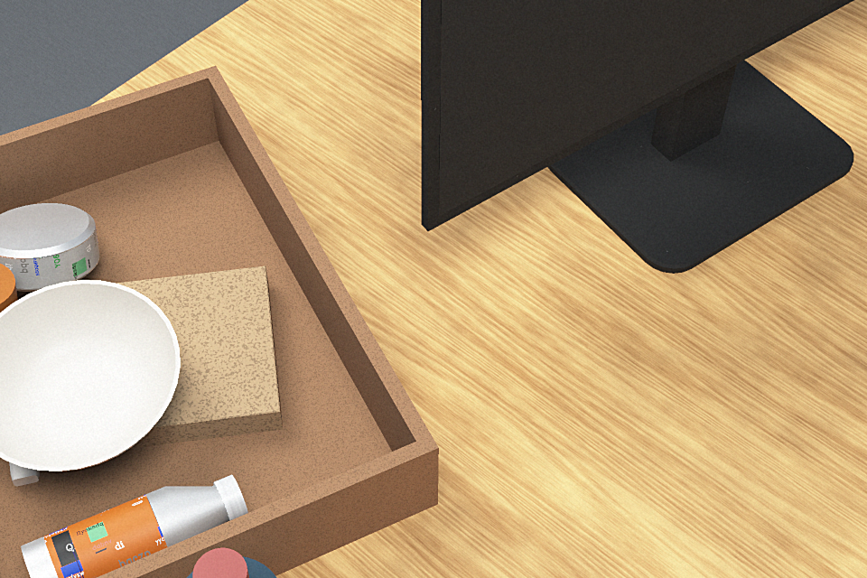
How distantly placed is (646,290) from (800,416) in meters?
0.15

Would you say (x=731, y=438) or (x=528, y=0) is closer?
(x=528, y=0)

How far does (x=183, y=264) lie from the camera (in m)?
1.06

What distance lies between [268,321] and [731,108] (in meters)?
0.45

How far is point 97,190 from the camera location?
1109 millimetres

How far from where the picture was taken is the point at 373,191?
3.652 ft

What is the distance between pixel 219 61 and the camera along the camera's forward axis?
1.21m

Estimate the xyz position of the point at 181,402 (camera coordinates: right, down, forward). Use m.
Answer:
(-0.177, 0.080, 0.954)

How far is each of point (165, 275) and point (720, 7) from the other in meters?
0.47

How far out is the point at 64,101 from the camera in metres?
2.14

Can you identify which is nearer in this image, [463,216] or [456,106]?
[456,106]

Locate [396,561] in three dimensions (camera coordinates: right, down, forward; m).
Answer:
(-0.025, 0.183, 0.910)

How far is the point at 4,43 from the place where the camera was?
2225mm

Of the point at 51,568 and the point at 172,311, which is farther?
the point at 172,311

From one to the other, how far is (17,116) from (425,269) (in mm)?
1265

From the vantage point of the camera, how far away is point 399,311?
40.88 inches

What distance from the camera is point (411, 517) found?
3.052ft

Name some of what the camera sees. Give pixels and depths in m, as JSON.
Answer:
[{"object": "bowl", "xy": [82, 374], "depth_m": 0.957}, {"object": "bottle", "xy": [134, 530], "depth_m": 0.866}]
